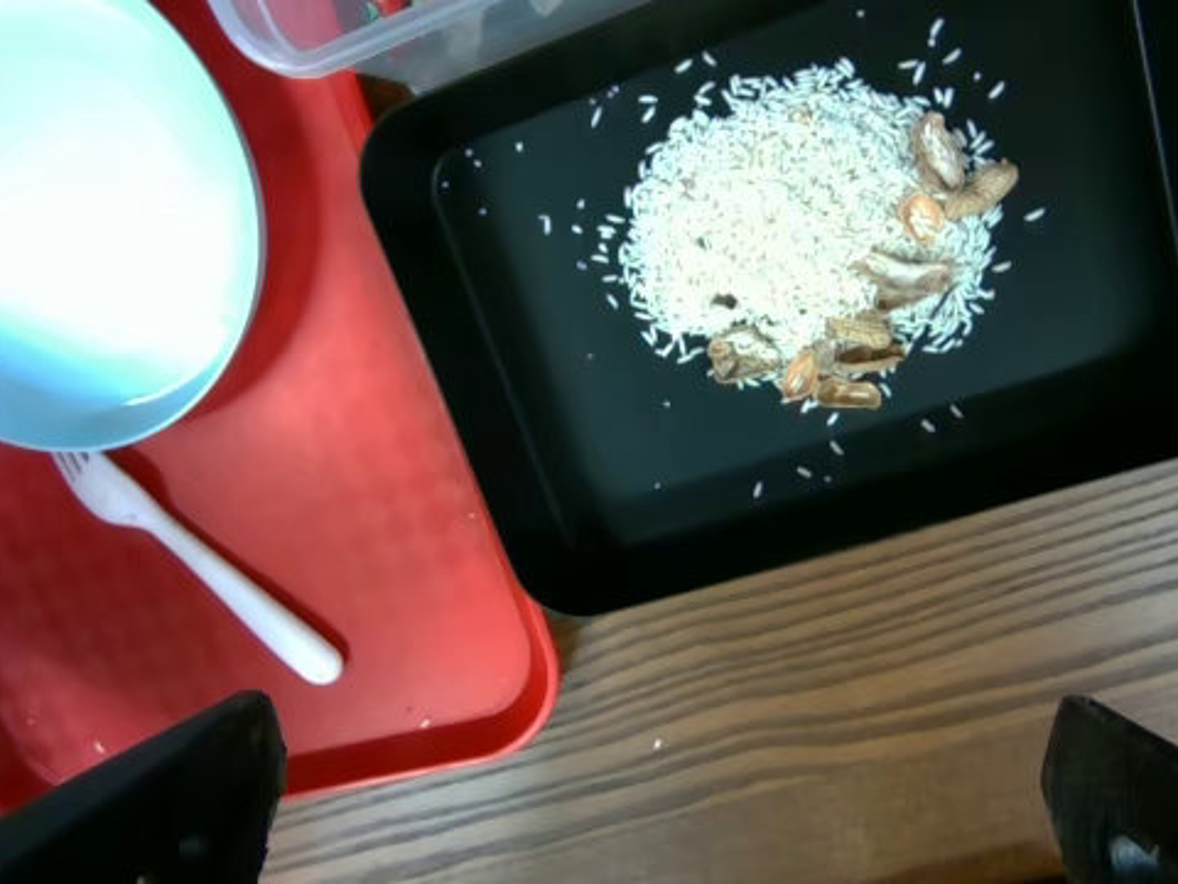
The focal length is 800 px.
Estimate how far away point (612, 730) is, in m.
0.348
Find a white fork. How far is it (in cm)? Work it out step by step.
Position in the image: (116, 499)
Endpoints: (62, 454), (332, 679)
Size in pixels = sqrt((332 - 62)**2 + (679 - 454)**2) = 351 px
Physical size ~ 14.6 cm
Distance from the camera = focal length * physical size / size in pixels = 800 * 14.6 / 351 = 33.3 cm
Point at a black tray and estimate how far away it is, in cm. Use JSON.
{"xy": [1130, 359], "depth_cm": 28.6}
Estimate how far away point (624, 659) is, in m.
0.338
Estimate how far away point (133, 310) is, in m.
0.316
